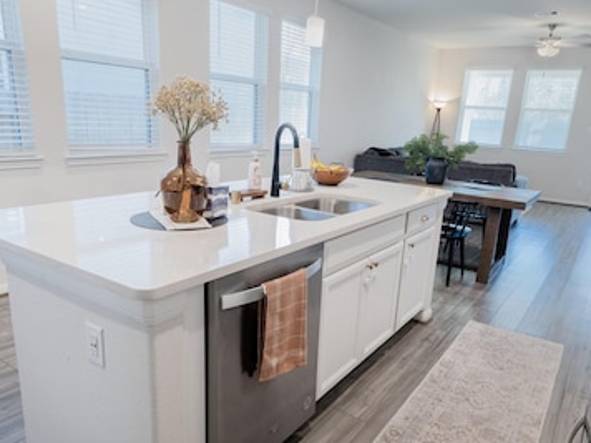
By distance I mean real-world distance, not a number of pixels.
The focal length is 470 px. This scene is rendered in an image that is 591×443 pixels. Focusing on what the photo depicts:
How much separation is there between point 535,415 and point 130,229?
2.02 metres

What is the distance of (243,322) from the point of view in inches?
58.5

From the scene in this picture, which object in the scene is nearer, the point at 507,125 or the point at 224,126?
the point at 224,126

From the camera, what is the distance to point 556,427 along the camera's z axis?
210 cm

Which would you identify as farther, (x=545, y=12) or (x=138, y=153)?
(x=545, y=12)

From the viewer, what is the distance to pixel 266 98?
5255 millimetres

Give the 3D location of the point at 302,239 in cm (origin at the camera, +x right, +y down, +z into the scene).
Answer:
(3, 7, 166)

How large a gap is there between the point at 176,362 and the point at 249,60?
4328 mm

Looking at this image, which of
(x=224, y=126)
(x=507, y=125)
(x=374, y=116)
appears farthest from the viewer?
(x=507, y=125)

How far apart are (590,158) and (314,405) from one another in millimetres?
8196

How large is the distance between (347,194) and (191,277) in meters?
1.58

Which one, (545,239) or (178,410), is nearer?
(178,410)

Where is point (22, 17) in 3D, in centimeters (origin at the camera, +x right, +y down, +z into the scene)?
(-175, -130, 320)

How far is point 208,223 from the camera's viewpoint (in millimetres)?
1770

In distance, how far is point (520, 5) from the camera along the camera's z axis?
5730 mm

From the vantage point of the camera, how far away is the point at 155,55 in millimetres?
4051

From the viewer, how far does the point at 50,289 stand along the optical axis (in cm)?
144

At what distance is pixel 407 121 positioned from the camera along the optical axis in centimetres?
867

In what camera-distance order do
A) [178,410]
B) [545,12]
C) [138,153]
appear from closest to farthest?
[178,410] < [138,153] < [545,12]

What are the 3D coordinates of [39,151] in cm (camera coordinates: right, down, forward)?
(-178, -48, 339)

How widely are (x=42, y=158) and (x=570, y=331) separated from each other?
3850 millimetres

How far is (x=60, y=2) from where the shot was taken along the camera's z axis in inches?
136

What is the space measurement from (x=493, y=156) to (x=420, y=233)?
7.12 metres
